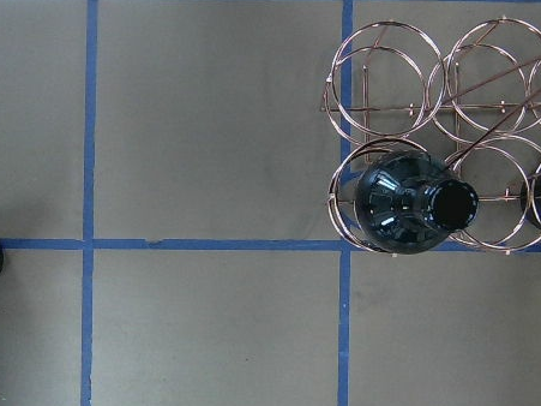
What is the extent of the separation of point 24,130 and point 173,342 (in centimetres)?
24.7

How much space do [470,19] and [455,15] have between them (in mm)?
16

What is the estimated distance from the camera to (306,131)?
533mm

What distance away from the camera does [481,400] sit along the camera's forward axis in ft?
1.69

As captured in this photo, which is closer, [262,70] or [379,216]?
[379,216]

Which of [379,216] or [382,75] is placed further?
[382,75]

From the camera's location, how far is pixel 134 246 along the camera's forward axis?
1.758ft

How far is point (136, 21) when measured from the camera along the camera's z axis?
54.3 centimetres

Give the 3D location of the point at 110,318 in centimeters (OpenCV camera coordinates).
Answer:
(-15.2, 11.1, 53.4)

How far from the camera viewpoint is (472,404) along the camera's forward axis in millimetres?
516

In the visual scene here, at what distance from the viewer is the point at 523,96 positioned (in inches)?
20.65

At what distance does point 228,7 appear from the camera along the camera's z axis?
21.24 inches

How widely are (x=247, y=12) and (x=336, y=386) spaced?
0.37 metres

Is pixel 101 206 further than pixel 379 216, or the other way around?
pixel 101 206

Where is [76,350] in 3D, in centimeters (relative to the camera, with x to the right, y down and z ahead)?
(-18.5, 14.1, 53.5)

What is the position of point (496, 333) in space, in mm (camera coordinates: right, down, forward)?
(217, 125, 517)

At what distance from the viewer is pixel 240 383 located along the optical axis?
0.53 m

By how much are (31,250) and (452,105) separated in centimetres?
42.5

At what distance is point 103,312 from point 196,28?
0.936 ft

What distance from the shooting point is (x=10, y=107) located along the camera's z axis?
54.5cm

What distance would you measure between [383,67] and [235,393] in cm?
34.2
